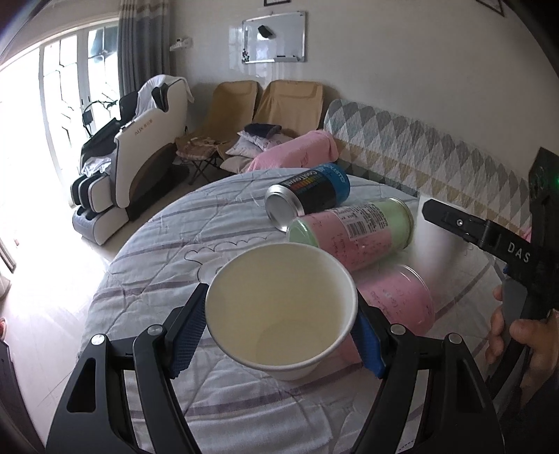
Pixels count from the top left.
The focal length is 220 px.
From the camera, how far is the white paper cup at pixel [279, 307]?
125 mm
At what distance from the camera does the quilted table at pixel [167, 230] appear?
253 mm
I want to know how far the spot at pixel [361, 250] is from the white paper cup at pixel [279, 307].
92 mm
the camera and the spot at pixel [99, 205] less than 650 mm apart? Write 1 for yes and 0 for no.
0
